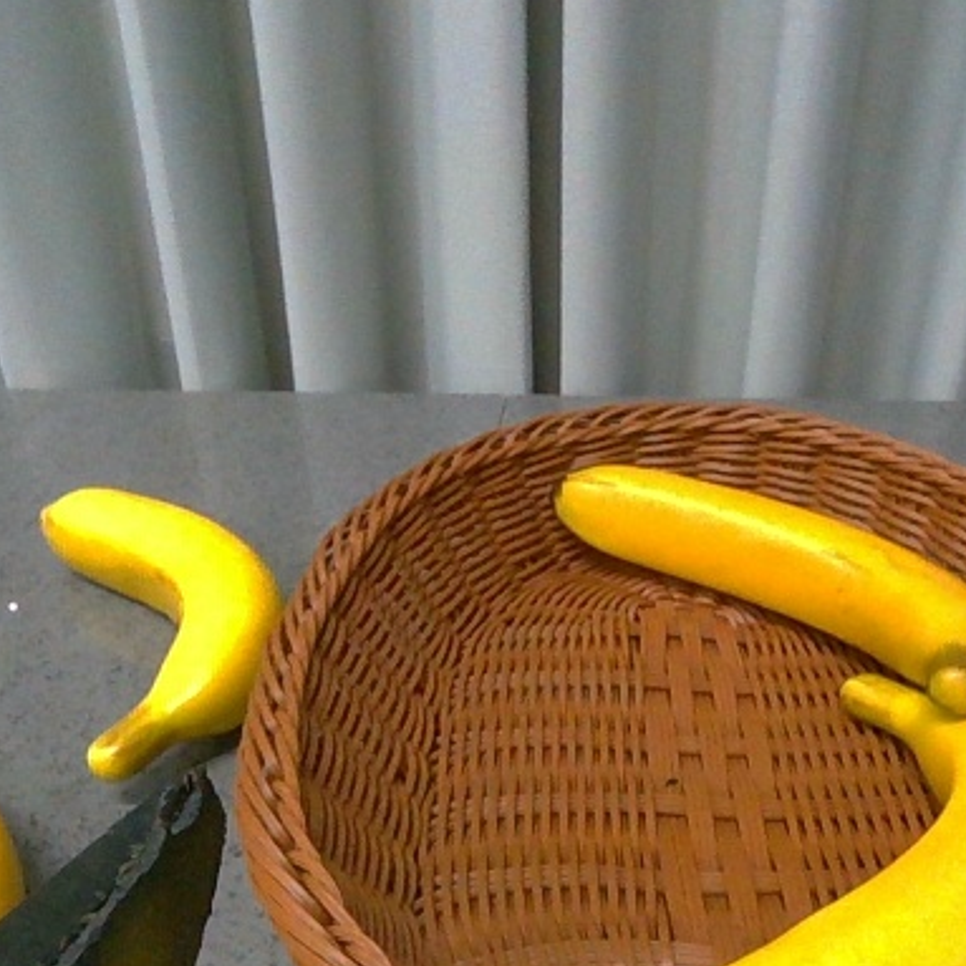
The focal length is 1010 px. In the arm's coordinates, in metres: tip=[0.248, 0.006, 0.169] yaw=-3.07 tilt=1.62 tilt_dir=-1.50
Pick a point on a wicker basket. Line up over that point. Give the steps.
Wicker basket: at (551, 778)
Spot straight below the gripper: below the image
Gap right in the image ≈ -0.001 m
Gap up in the image ≈ 0.168 m
Image right, in the arm's axes = (cos(yaw), sin(yaw)) = (cos(-3.07), sin(-3.07)) = (-0.997, -0.072)
Image up, in the arm's axes = (-sin(yaw), cos(yaw)) = (0.072, -0.997)
Move = gap right × image right + gap up × image up = -0.001 × (-0.997, -0.072) + 0.168 × (0.072, -0.997) = (0.013, -0.167) m
New position = tip + move = (0.248, 0.006) + (0.013, -0.167) = (0.261, -0.161) m
Length of the move = √(0.013² + (-0.167)²) = 0.168 m
Lined up before moving (within 0.02 m)? 0.168 ≥ 0.02, so no
